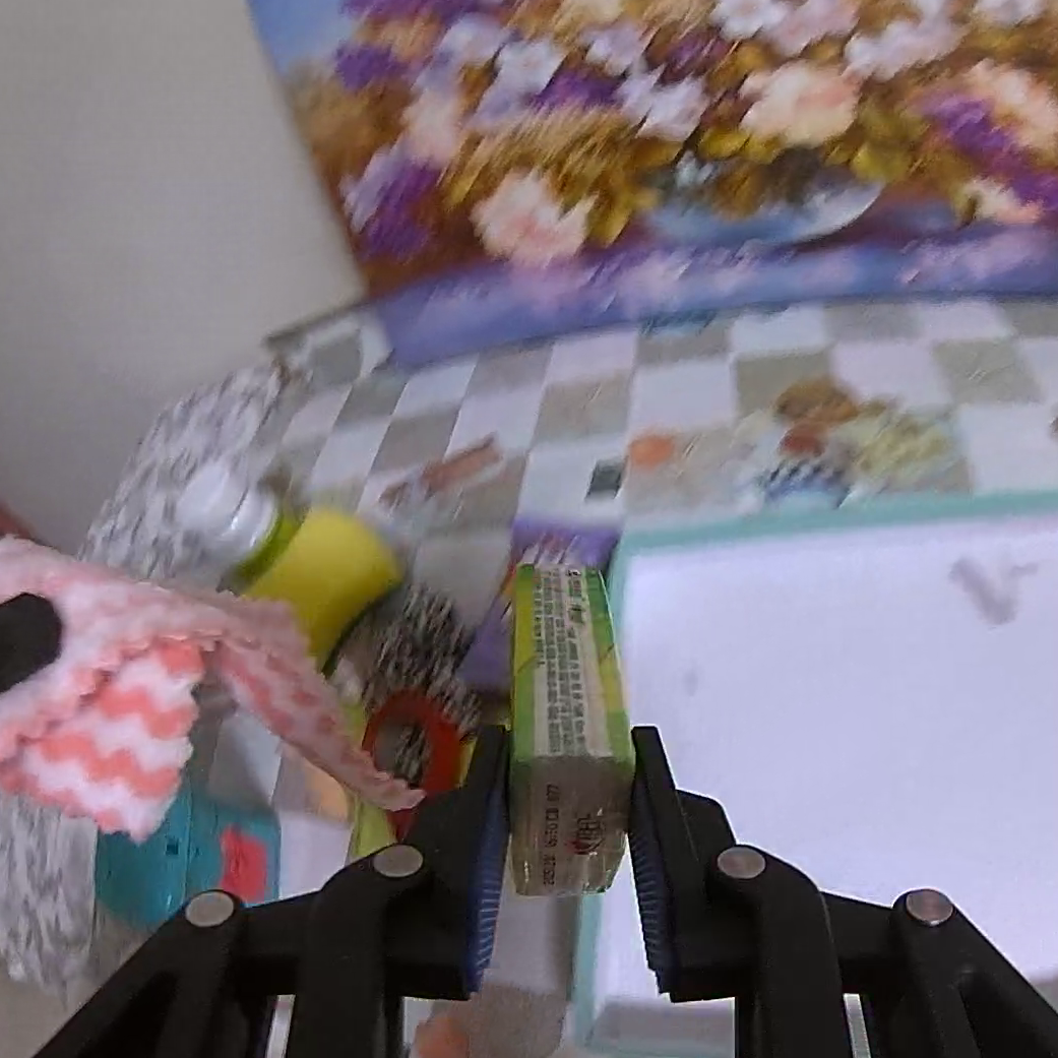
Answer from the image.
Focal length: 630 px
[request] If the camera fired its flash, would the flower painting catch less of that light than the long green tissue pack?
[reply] Yes.
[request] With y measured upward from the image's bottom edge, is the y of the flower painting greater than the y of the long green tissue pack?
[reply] Yes.
